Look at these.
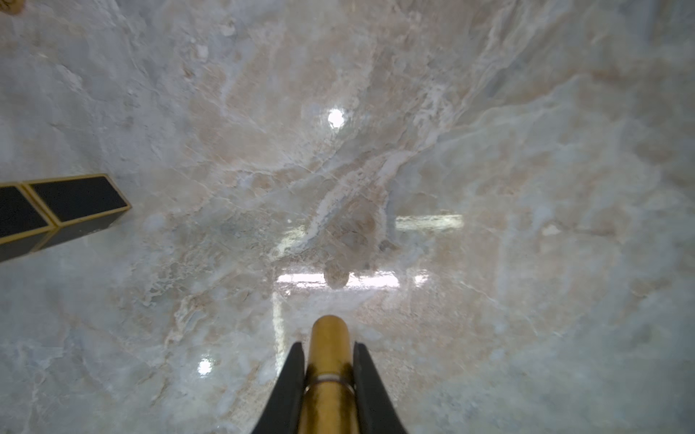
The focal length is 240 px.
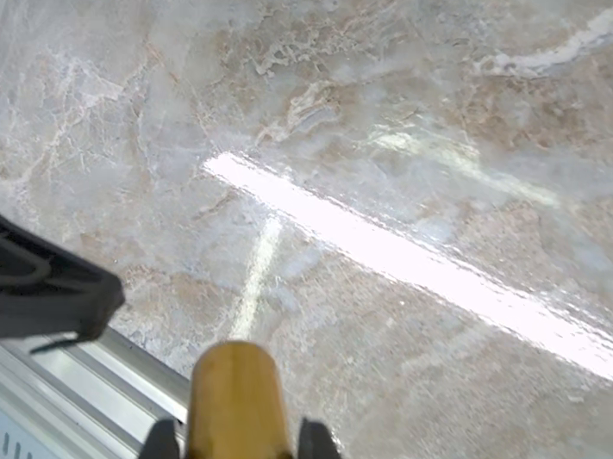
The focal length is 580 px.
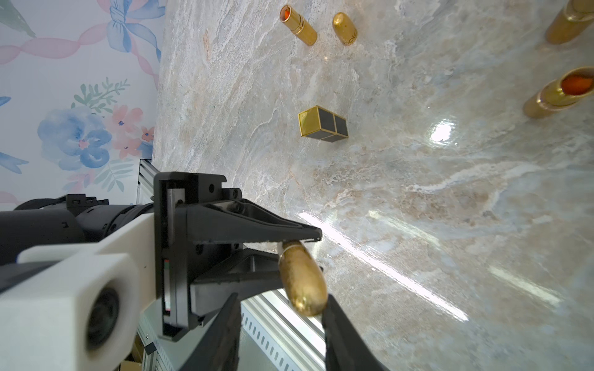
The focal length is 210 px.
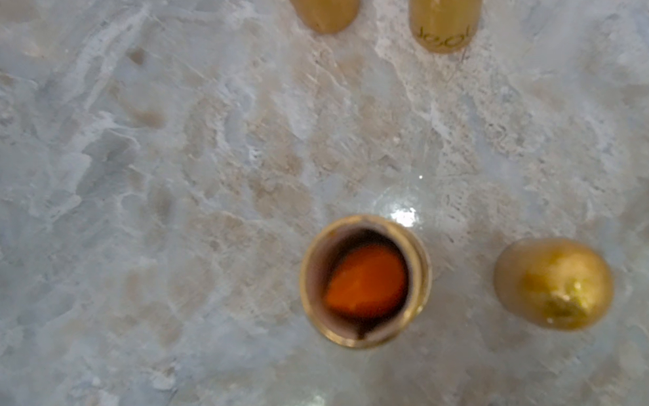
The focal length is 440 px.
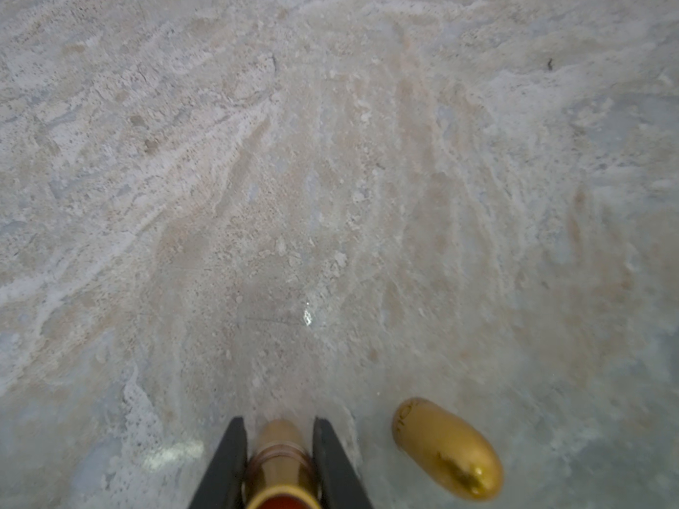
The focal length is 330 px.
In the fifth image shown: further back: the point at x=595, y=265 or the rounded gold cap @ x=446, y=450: the point at x=595, y=265
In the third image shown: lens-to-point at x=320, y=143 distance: 280 millimeters
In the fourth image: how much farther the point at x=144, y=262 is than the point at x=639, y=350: 35 millimeters
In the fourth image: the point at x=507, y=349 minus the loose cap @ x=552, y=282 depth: 32 millimeters
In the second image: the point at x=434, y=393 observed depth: 266 millimeters
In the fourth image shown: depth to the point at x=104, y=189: 137 millimeters
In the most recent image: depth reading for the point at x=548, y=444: 132 millimeters
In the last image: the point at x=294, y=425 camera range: 117 millimeters
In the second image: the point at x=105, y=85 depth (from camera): 287 millimeters
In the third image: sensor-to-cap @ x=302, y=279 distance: 91 millimeters
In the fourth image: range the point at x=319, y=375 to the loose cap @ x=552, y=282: 67 millimeters
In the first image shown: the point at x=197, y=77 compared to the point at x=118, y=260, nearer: the point at x=197, y=77
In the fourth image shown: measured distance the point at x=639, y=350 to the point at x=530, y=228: 40 millimeters
